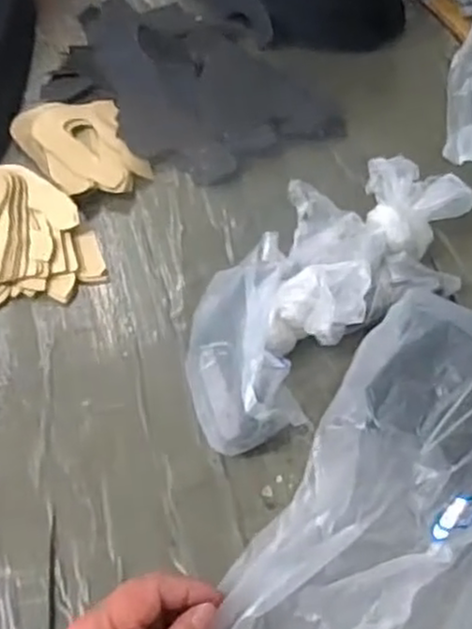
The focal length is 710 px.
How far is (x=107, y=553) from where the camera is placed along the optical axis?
0.488 m

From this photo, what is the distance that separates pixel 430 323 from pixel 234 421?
15.5 cm

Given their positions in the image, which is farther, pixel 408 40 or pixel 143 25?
pixel 408 40

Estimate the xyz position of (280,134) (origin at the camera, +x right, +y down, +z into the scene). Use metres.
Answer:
(0.048, -0.185, 0.724)

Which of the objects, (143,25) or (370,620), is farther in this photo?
(143,25)

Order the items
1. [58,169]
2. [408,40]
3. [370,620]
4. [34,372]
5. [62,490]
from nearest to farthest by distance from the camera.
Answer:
[370,620] → [62,490] → [34,372] → [58,169] → [408,40]

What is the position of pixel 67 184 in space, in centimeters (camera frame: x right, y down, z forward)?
(-15.5, -12.3, 69.7)

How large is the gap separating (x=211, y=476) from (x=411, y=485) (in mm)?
145

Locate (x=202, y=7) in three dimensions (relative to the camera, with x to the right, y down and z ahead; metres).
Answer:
(-0.037, -0.381, 0.891)

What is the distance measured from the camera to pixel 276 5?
2.676ft

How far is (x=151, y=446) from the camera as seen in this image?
53.6cm

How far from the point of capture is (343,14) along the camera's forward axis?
2.583 ft

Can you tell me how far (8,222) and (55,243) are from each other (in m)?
0.047

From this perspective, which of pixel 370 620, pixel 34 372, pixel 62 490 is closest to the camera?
pixel 370 620

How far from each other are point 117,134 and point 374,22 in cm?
31.4

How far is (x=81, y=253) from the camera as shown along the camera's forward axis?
650mm

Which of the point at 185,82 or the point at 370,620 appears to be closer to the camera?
the point at 370,620

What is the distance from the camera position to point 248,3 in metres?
0.843

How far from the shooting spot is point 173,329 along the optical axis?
1.978 ft

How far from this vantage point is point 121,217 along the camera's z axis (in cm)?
68.2

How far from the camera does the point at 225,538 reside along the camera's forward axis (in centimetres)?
48.3

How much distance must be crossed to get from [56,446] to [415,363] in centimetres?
26.7

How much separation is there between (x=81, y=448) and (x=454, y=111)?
38.3 cm
